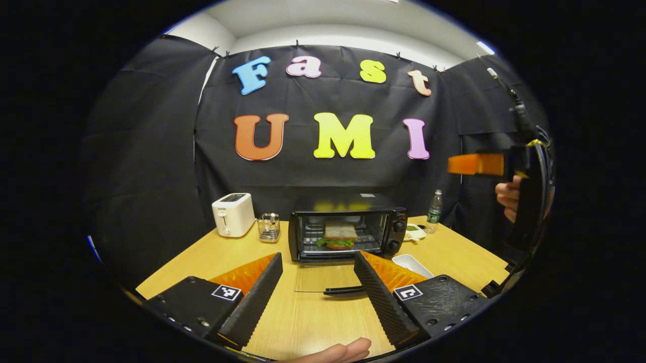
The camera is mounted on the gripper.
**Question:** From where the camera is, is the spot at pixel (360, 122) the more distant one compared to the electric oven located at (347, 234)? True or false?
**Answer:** True.

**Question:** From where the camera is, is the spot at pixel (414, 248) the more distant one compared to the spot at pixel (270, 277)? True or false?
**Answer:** True.

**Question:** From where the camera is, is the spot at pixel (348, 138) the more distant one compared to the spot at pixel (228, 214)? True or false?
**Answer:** True.

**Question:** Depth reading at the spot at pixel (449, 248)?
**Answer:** 40.2 centimeters.

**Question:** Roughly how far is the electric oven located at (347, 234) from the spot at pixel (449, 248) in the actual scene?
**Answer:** 40.6 centimeters.

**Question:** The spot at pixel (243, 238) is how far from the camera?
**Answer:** 53.8 centimeters.

